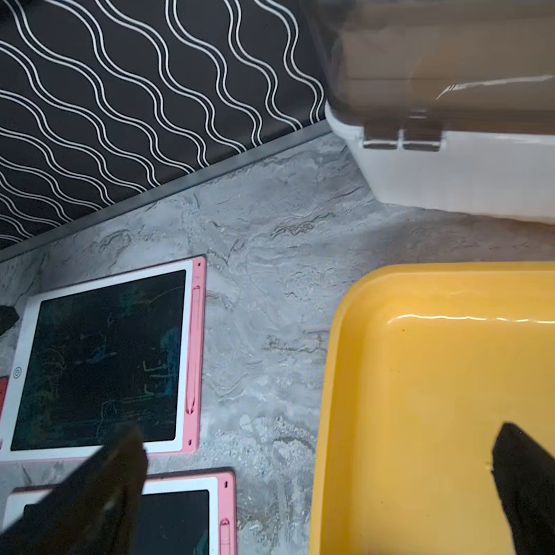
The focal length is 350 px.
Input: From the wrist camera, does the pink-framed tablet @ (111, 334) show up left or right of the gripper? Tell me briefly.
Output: Hmm, left.
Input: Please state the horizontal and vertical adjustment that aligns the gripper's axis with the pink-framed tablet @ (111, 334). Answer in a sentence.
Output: Shift 25.6 cm to the left and 18.7 cm down.
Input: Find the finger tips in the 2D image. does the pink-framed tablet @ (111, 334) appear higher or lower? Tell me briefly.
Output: In the 2D image, the pink-framed tablet @ (111, 334) appears higher than the finger tips.
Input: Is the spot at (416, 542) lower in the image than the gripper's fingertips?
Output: Yes.
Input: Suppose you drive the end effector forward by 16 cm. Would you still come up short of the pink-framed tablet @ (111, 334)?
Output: yes
